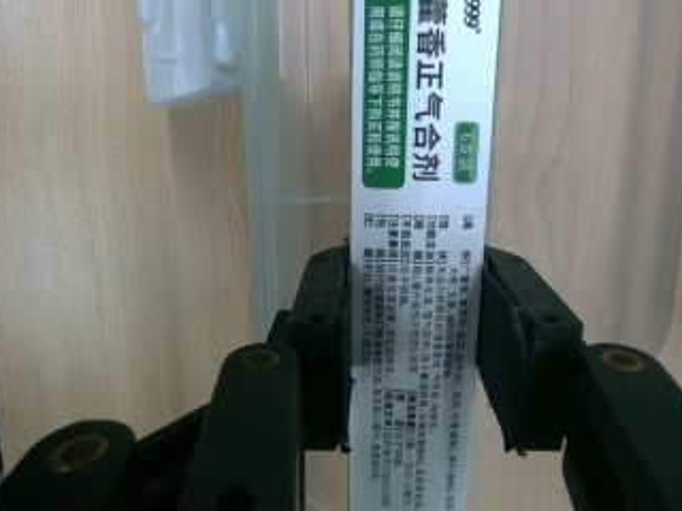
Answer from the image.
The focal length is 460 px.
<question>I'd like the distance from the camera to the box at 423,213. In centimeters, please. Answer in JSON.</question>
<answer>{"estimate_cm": 9.1}</answer>
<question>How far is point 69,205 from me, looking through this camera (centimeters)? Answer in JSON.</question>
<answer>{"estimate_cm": 20.8}</answer>
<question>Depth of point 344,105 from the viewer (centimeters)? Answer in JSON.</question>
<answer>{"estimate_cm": 20.0}</answer>
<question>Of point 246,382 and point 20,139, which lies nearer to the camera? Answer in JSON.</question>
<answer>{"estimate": "point 246,382"}</answer>
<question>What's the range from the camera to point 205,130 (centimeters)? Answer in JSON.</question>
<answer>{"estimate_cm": 20.3}</answer>
